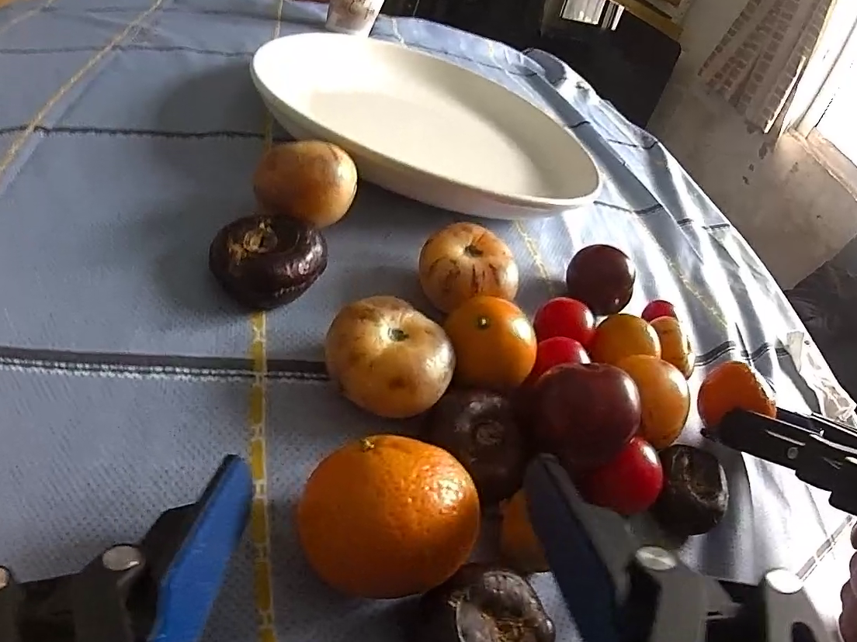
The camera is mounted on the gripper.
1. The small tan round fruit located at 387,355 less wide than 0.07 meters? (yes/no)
Yes
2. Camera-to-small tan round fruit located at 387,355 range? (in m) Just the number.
0.153
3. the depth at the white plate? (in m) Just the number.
0.336
